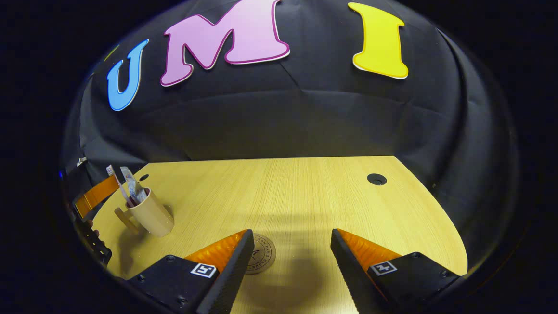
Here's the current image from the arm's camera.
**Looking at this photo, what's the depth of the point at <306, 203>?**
~30.2 cm

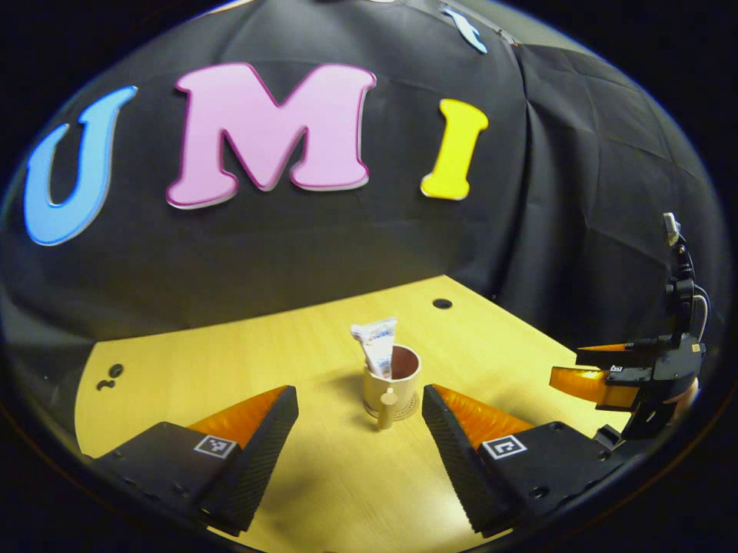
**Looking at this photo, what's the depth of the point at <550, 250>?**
~66.9 cm

